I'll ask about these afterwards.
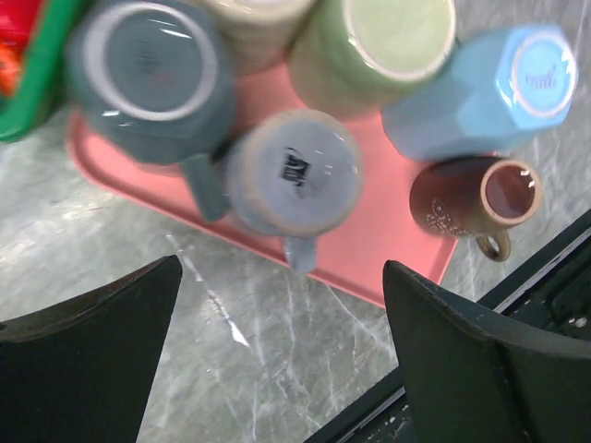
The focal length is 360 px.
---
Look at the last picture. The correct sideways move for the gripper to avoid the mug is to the left.
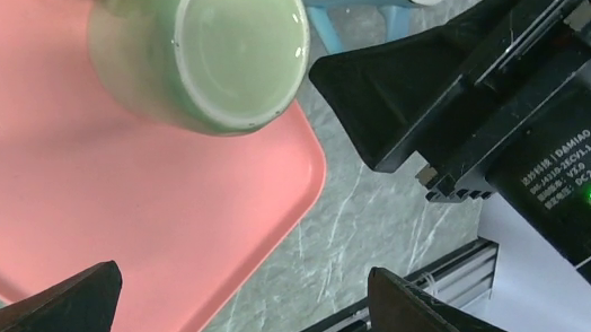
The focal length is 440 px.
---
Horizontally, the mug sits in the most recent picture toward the left.
